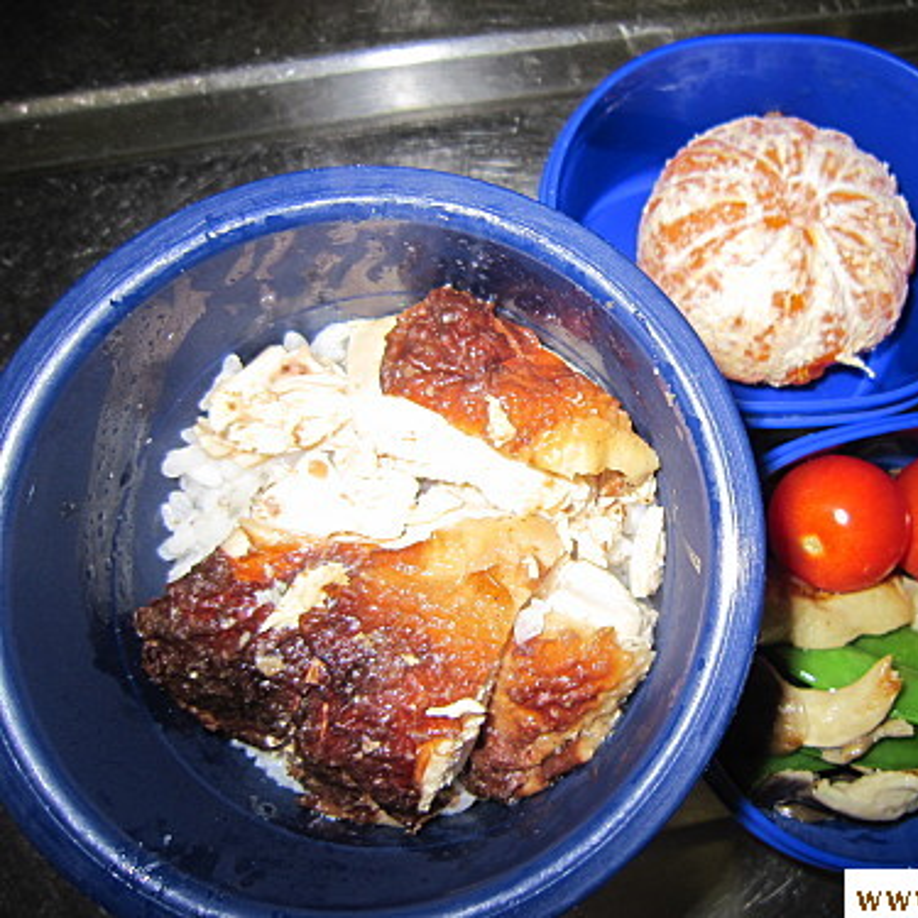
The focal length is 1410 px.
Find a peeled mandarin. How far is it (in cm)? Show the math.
Location: (779, 248)
Opposite edges: (671, 160), (887, 334)
Apparent size = sqrt((887 - 671)^2 + (334 - 160)^2) = 277 px
Real size: about 5.4 cm
Depth = focal length * real size / apparent size = 1410 * 5.4 / 277 = 27.5 cm
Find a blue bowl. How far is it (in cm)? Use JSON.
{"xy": [877, 123], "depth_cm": 29.7}
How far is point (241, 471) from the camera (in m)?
0.236
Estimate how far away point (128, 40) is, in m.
0.301
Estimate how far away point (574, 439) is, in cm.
21.9
